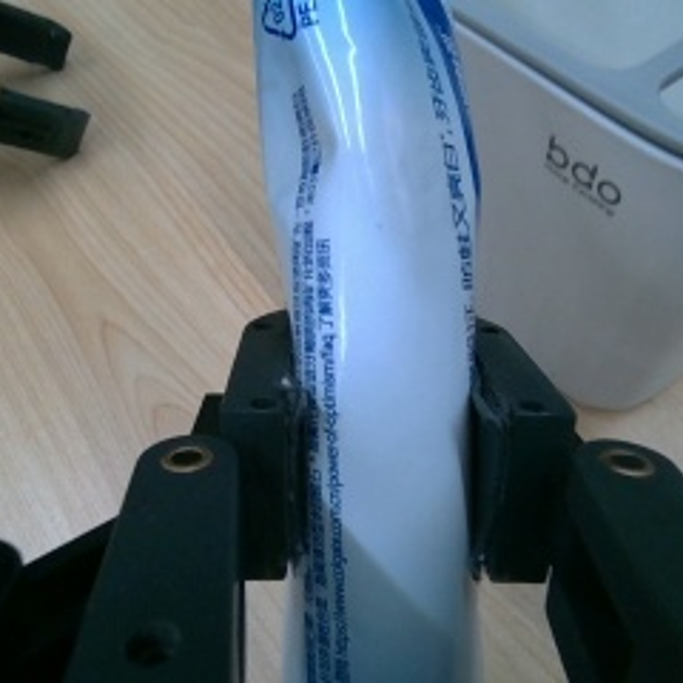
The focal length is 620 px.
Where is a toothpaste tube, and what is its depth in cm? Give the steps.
Pixel: (368, 160)
Edge pixels: (295, 344), (471, 336)
Apparent span = sqrt((471 - 295)^2 + (344 - 336)^2) = 176 px
Actual span ≈ 2.3 cm
Distance = focal length * actual span / apparent span = 620 * 2.3 / 176 = 8.1 cm
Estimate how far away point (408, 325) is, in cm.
7.9
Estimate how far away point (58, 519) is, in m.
0.21
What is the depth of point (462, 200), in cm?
8.1
